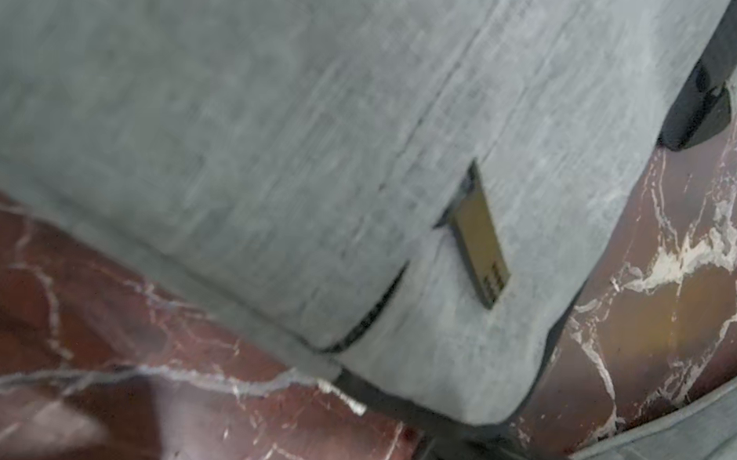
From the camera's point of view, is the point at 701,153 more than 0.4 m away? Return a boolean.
false
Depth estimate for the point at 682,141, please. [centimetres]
Somewhere near 19.8 cm.
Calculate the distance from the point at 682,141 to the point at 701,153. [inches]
I get 1.1 in.
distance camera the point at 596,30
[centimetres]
Approximately 11.9 cm.
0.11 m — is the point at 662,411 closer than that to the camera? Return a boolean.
false
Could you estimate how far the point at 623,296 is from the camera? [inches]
8.2 in.
